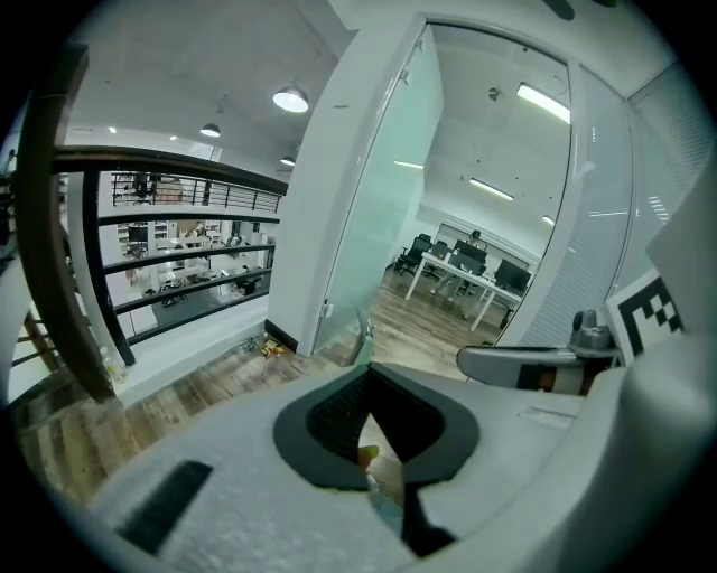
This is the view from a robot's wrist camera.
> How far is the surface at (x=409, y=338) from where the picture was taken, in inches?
64.8 in
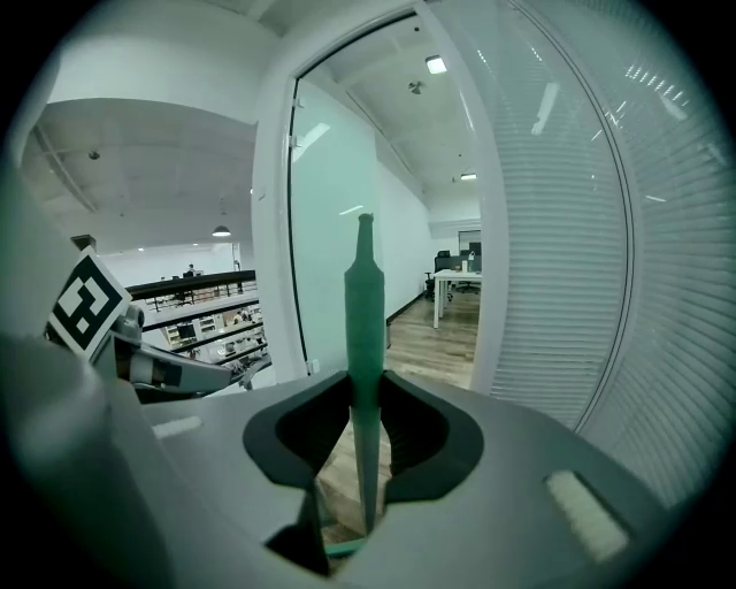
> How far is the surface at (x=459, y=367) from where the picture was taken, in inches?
56.1 in
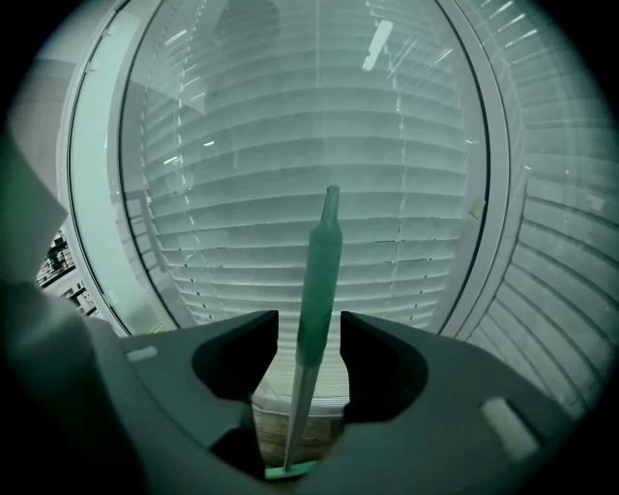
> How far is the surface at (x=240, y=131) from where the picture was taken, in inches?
4.2 in
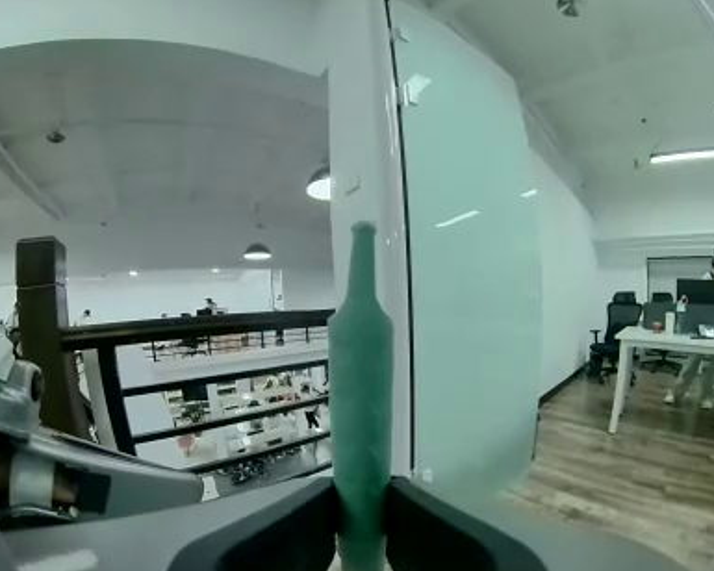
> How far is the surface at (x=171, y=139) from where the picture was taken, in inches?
122.4 in
